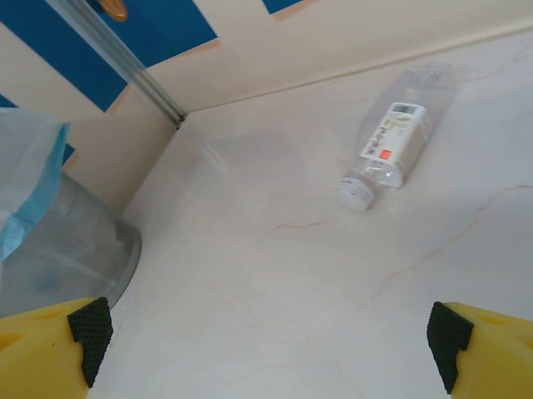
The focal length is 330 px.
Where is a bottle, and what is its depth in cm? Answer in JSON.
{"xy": [396, 129], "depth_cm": 34.8}
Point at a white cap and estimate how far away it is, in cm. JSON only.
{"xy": [354, 194], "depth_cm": 33.9}
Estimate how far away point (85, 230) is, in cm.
48.8
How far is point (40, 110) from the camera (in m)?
0.636
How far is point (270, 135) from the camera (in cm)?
55.8
